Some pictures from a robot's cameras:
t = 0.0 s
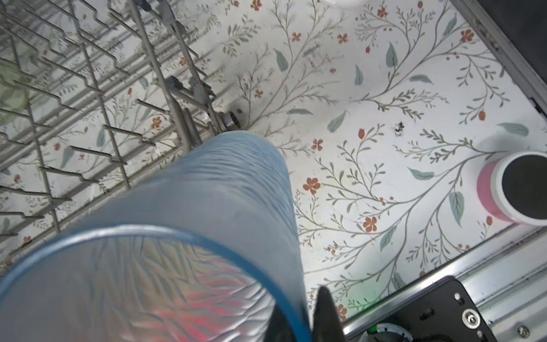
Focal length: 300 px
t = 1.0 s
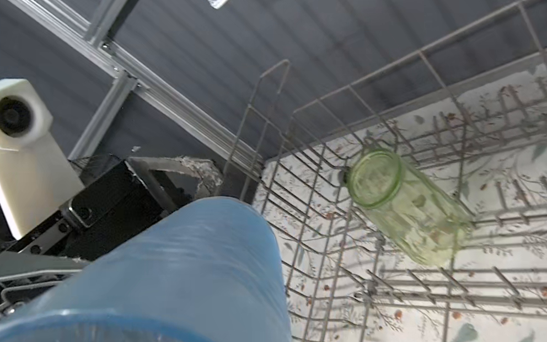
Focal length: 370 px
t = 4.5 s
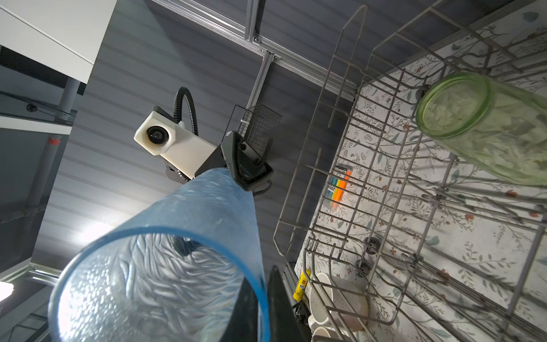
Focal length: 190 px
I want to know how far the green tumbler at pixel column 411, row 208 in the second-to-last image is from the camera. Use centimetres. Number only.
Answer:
34.8
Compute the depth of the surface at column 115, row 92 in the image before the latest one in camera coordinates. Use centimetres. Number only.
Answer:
83.5
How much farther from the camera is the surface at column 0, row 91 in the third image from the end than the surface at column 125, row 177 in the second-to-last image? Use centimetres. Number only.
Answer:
15.9
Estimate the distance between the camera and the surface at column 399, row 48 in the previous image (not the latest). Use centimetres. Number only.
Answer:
60.8
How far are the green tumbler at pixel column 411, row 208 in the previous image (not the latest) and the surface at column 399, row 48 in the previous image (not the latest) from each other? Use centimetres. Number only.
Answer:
34.9
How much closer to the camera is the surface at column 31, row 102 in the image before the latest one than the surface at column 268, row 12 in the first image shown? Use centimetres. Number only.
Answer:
17.2
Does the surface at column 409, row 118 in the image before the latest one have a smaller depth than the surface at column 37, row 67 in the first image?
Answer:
No
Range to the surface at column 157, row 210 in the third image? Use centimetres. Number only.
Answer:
8.0
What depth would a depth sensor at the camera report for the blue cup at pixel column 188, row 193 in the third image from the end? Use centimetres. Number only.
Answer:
8.9
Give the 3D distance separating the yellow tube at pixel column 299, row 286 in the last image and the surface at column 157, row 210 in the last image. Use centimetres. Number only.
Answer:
67.6
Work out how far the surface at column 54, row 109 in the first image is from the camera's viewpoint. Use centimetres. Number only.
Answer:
49.3
